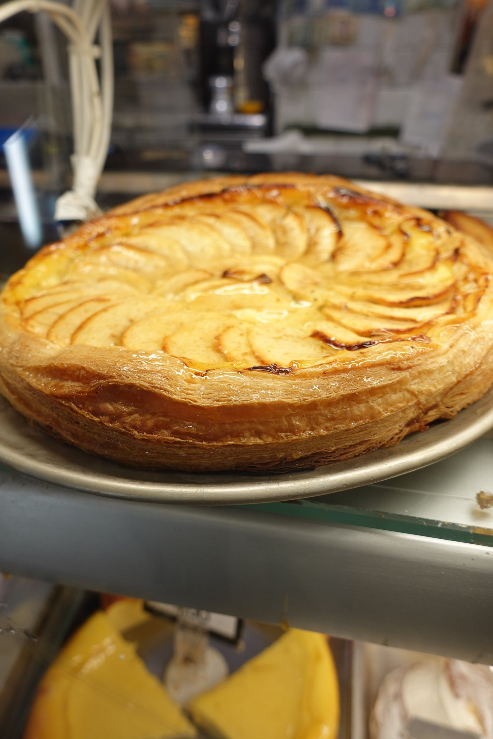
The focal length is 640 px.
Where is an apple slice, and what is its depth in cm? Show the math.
Position in the image: (389, 310)
Edges: (326, 304), (447, 312)
Size in the image = sqrt((447 - 326)**2 + (312 - 304)**2) = 121 px
Actual size ~ 6.3 cm
Depth = focal length * actual size / size in the image = 640 * 6.3 / 121 = 33.3 cm
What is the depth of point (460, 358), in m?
0.29
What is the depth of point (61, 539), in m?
0.29
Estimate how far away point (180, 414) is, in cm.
27.7
